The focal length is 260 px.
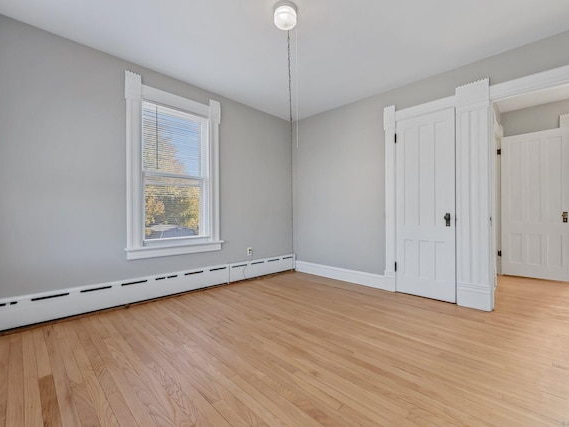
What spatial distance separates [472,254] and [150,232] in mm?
3803

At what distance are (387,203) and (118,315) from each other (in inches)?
138

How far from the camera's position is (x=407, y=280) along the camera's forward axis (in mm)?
3457

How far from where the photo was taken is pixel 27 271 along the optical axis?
99.5 inches

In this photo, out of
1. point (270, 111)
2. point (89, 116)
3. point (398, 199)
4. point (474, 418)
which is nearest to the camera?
point (474, 418)

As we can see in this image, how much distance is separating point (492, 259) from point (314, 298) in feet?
6.80

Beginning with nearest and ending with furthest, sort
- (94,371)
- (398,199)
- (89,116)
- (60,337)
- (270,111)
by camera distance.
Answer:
1. (94,371)
2. (60,337)
3. (89,116)
4. (398,199)
5. (270,111)

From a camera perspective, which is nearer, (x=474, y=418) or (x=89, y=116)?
(x=474, y=418)

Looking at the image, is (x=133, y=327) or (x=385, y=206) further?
(x=385, y=206)

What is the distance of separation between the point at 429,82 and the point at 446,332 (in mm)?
2918

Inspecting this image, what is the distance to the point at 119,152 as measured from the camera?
3.04 m

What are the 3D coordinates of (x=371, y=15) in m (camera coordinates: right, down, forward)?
(0.77, -1.74, 2.29)

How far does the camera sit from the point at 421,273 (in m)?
3.33

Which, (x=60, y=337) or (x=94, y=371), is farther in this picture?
(x=60, y=337)

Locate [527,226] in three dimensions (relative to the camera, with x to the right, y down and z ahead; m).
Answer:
(3.93, 0.21, 4.11)

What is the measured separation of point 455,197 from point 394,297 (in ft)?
4.70

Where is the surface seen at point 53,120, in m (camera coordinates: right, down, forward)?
(-2.24, -0.91, 2.65)

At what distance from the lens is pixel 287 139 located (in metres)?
4.94

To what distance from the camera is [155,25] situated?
97.9 inches

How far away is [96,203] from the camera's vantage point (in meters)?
2.89

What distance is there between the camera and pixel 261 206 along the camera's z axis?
14.8 feet

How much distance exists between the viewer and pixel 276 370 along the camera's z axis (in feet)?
5.89

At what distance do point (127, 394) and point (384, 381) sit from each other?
1.55 m
